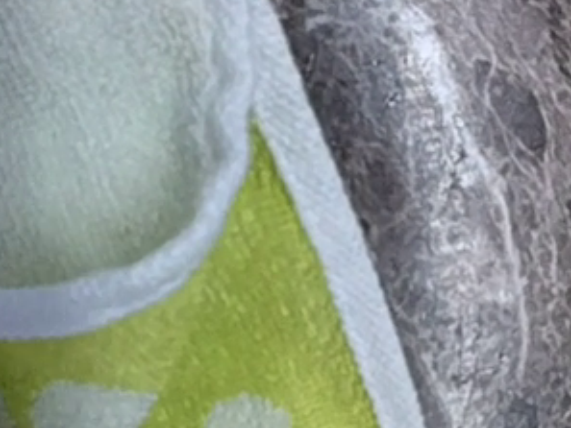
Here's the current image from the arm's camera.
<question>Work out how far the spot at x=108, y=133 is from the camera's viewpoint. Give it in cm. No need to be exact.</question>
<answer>around 9 cm</answer>
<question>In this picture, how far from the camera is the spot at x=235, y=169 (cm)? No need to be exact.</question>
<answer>around 10 cm</answer>
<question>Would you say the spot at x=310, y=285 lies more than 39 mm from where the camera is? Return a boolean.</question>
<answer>true</answer>
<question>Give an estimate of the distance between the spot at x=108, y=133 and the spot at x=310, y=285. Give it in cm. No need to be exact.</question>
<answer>around 4 cm</answer>
